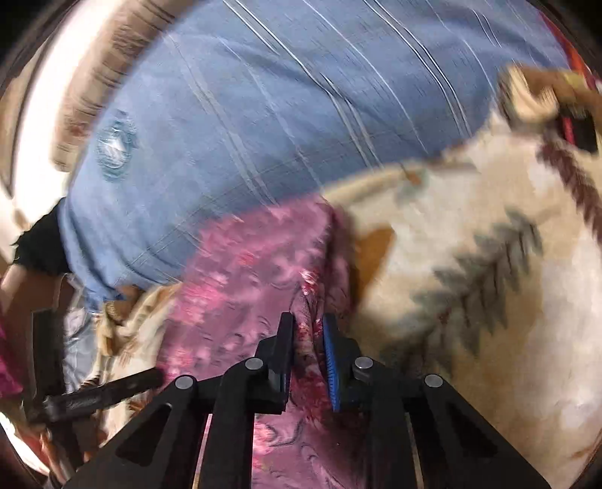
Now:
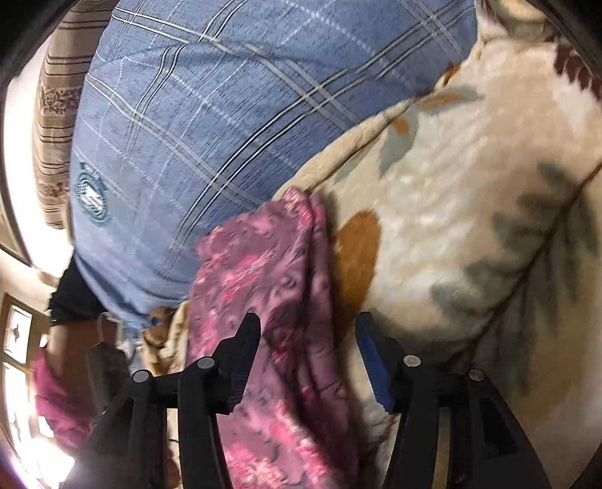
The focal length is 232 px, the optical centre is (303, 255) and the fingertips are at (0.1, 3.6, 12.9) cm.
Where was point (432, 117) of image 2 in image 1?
[440, 178]
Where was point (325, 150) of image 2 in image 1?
[352, 184]
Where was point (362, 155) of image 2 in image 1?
[382, 194]
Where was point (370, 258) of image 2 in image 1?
[386, 254]
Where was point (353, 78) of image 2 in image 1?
[392, 137]
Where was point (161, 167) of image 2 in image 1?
[207, 148]
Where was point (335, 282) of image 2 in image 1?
[353, 270]
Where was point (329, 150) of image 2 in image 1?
[356, 186]
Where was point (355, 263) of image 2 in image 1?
[374, 257]
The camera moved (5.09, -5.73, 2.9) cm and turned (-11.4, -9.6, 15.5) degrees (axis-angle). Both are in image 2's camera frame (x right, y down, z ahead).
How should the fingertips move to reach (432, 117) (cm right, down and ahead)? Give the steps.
Match in image 1: (440, 178)
Lens distortion: large, but it has little effect on this depth
Corrected for the turn = (440, 178) rotated by (11.4, 9.6, -15.5) degrees = (479, 58)
Parallax in y = 58 − 117 = -59 px
Pixels from centre = 58 − 255 = -197 px
Depth = (focal length × move down − pixels from centre × move ahead) ÷ parallax = (232 × (-5.73) − (-197) × 2.9) ÷ (-59) = (-1329.36 − (-571.3)) ÷ (-59) = -758.06 ÷ (-59) = 12.8 cm
Right of the camera ≈ 9.4 cm
Down from the camera ≈ -10.1 cm
From the fingertips = (right, down, depth) − fingertips = (9.4, -10.1, 12.8) − (0.1, 3.6, 12.9) = (9.3, -13.7, -0.1) cm
Between the fingers? no
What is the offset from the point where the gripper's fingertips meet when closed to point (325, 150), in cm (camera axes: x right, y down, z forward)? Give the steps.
Match in image 1: (352, 184)
Lens distortion: small
Corrected for the turn = (352, 184) rotated by (11.4, 9.6, -15.5) degrees = (370, 107)
Parallax in x = 370 − 325 = 45 px
Pixels from centre = 370 − 303 = 67 px
Depth = (focal length × move right − pixels from centre × move ahead) ÷ parallax = (232 × 5.09 − 67 × 2.9) ÷ 45 = (1180.88 − 194.3) ÷ 45 = 986.58 ÷ 45 = 21.9 cm
Right of the camera ≈ 2.2 cm
Down from the camera ≈ -10.8 cm
From the fingertips = (right, down, depth) − fingertips = (2.2, -10.8, 21.9) − (0.1, 3.6, 12.9) = (2.1, -14.4, 9.0) cm
Between the fingers? no
